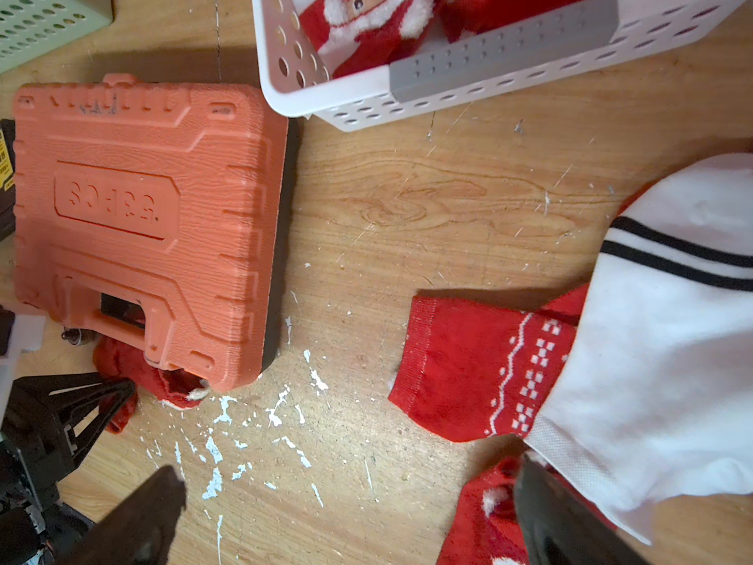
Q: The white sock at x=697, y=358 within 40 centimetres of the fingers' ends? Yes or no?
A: yes
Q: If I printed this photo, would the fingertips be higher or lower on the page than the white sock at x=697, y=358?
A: lower
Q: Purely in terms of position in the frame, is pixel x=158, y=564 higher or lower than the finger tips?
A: lower
